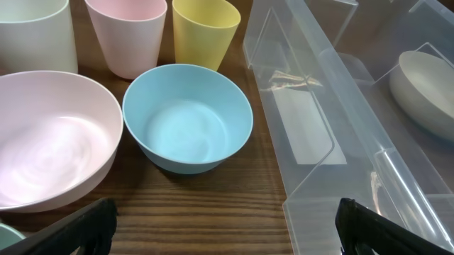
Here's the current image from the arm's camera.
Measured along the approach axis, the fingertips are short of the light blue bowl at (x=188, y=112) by 17.6 cm.
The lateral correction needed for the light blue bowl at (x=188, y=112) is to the left.
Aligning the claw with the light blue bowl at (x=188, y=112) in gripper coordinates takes 4.5 cm left and 2.9 cm down.
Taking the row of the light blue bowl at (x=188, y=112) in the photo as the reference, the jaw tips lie below it.
